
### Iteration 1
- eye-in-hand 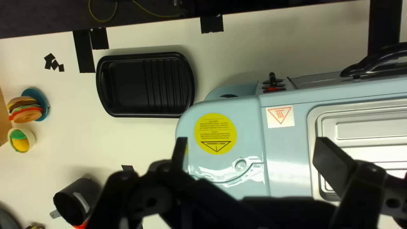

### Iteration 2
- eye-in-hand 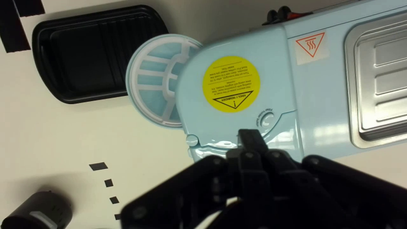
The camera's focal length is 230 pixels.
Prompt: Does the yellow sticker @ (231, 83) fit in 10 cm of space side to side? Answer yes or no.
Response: yes

